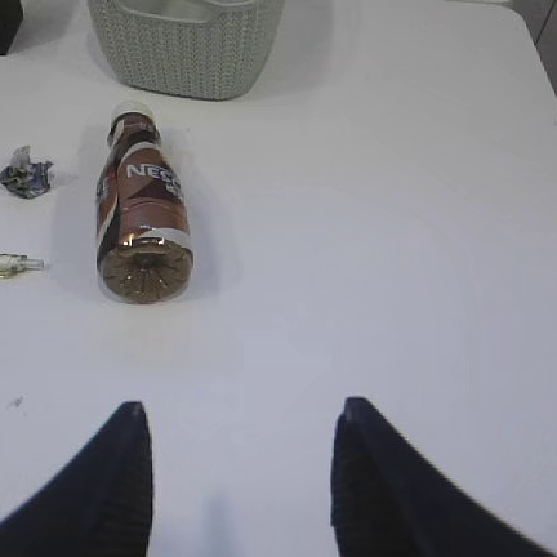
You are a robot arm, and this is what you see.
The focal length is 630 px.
<question>Moving left or right — which one takes the gripper toward the basket seen at 185,52?</question>
<answer>Left.</answer>
<question>Which lateral direction increases the gripper's distance from the coffee bottle seen at 139,205?</question>
<answer>Right.</answer>
<question>Would moving the gripper ahead by 53 cm carry its fingertips past the coffee bottle seen at 139,205?</question>
<answer>Yes.</answer>
<question>In which vertical direction within the image would the gripper move toward the basket seen at 185,52?</question>
<answer>Up.</answer>
